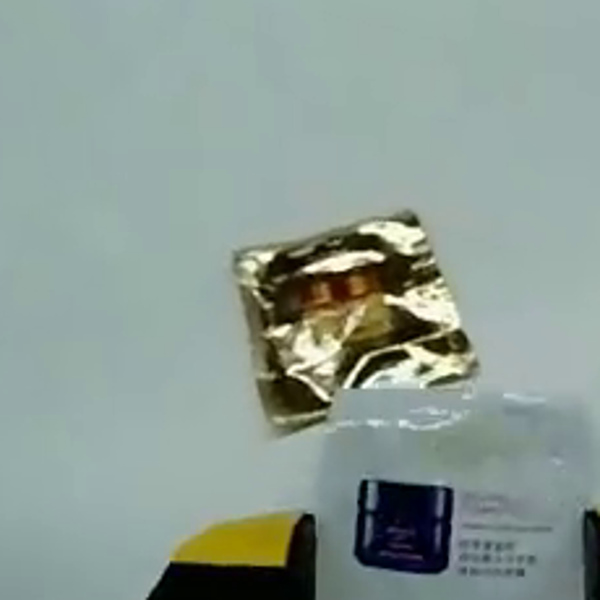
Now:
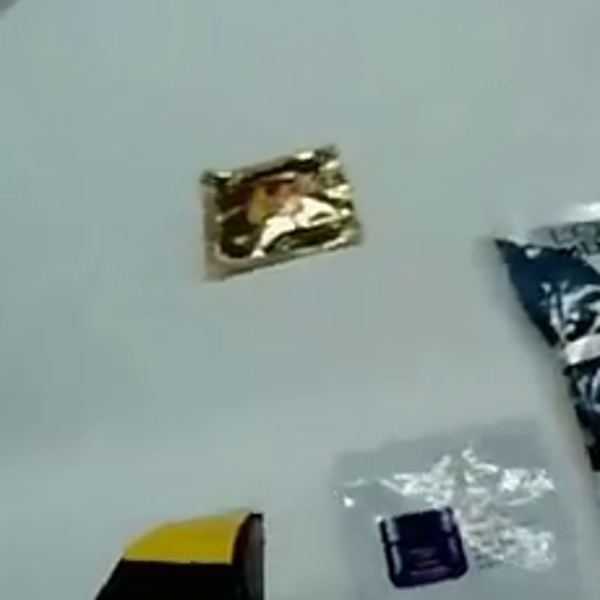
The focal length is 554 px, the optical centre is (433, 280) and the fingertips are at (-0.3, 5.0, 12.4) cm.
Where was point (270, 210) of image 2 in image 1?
[342, 321]
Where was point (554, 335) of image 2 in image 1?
out of view
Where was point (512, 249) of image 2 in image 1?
out of view
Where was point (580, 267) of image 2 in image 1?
out of view
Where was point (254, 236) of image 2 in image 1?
[322, 363]
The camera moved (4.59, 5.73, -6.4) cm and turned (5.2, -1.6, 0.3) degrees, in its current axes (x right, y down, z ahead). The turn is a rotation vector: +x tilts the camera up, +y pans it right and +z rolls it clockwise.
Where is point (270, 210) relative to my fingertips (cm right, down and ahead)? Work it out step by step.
Same point in image 1: (342, 321)
Lens distortion: small
With the camera's turn undone = (342, 321) rotated by (-5.2, 1.6, -0.3) degrees = (357, 372)
Shift in y = 372 - 210 = 162 px
Pixels from centre = 372 - 280 = 92 px
Depth = (focal length · move down - pixels from centre · move ahead) / shift = (554 · 5.73 - 92 · (-6.4)) / 162 = (3174.42 - (-588.8)) / 162 = 3763.22 / 162 = 23.2 cm
Right of the camera ≈ -7.1 cm
Down from the camera ≈ -3.0 cm
Offset = (right, down, depth) - fingertips = (-7.1, -3.0, 23.2) - (-0.3, 5.0, 12.4) = (-6.8, -8.0, 10.8) cm
Between the fingers? no
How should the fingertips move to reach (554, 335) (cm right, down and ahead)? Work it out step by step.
Same point in image 1: out of view, so can't triangulate
Depth ≈ 19.1 cm
Right of the camera = (x - centre x) · depth / focal length = (554 - 433) · 19.1 / 554 = 4.2 cm
Down from the camera = (y - centre y) · depth / focal length = (335 - 280) · 19.1 / 554 = 1.9 cm
Offset = (right, down, depth) - fingertips = (4.2, 1.9, 19.1) - (-0.3, 5.0, 12.4) = (4.5, -3.1, 6.7) cm
Between the fingers? no
